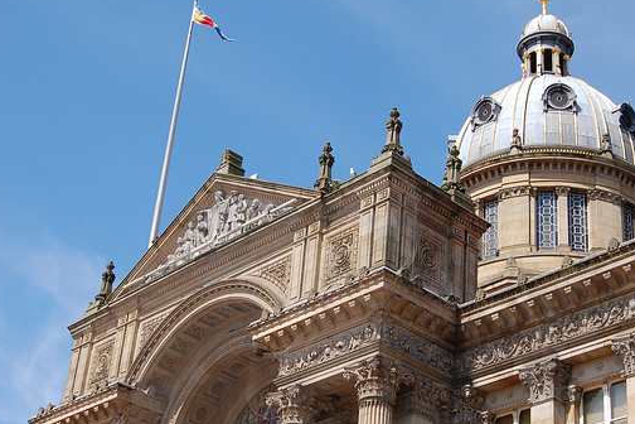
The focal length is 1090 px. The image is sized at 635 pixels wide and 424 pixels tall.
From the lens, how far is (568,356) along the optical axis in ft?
79.9

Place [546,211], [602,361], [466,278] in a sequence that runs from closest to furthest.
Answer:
[602,361]
[466,278]
[546,211]

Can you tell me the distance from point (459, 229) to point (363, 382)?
609 cm

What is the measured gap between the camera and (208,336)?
3352 cm

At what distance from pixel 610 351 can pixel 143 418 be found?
1579 cm

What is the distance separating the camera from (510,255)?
41.1m

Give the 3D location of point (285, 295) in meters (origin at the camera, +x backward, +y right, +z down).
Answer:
(-29.57, -0.87, 2.27)

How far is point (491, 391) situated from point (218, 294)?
949 cm

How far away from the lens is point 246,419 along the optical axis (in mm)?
33487

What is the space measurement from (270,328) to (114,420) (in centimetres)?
851

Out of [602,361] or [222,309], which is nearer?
[602,361]

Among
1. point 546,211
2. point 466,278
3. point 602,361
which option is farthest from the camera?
point 546,211

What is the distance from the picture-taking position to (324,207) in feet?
97.1

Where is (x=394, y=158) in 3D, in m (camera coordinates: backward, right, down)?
(-28.34, 2.02, -1.40)

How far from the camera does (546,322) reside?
25211mm

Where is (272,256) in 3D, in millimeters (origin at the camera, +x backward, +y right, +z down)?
(-30896, -1265, 1267)

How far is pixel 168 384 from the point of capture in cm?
3425

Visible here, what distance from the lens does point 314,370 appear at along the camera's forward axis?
2672 centimetres

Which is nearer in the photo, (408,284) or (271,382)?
(408,284)

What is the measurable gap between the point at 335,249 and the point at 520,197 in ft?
51.4

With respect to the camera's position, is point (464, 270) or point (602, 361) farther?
point (464, 270)

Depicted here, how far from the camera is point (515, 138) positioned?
4415cm

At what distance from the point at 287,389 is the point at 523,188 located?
18.7 metres
